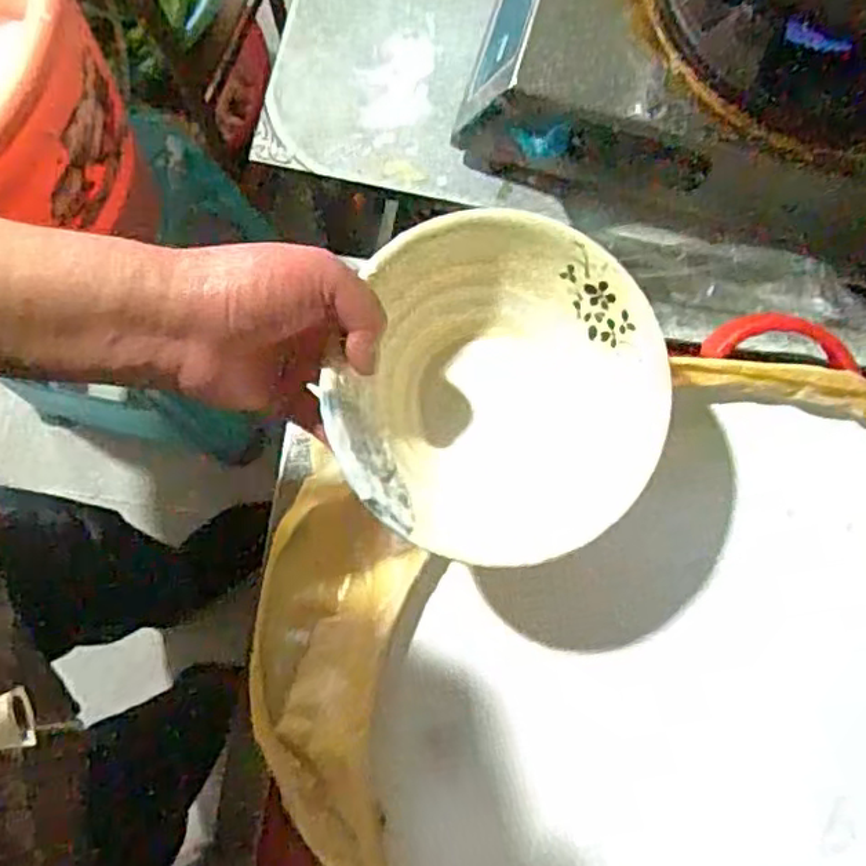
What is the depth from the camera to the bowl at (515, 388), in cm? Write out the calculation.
Opposite edges: (494, 209), (494, 567)
Physical size across the view ≈ 18.4 cm
Size in pixels = 567 − 209 = 358 px
Focal length ≈ 800 px
Depth = focal length × physical size / size in pixels = 800 × 18.4 / 358 = 41.1 cm
